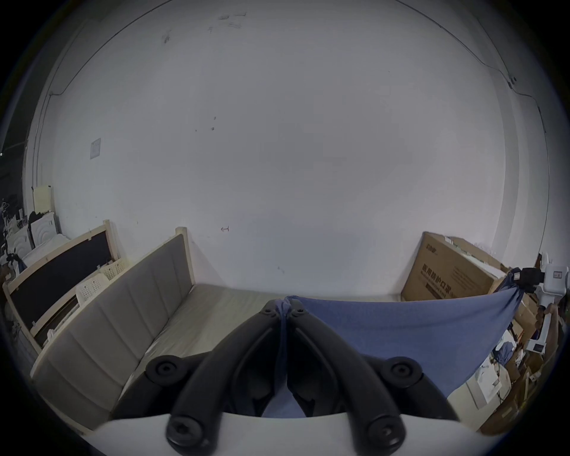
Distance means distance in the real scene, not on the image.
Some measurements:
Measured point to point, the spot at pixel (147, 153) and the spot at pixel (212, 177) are 519mm apart.
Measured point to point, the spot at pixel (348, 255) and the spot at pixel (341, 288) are 241mm apart.
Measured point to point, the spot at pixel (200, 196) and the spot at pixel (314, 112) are 738mm apart.
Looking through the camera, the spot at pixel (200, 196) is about 839mm away.
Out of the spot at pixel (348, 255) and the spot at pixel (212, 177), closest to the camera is the spot at pixel (212, 177).
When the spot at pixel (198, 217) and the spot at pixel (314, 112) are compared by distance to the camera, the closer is the spot at pixel (314, 112).
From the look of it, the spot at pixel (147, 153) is 746mm from the camera.
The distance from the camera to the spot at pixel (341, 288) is 1003mm.
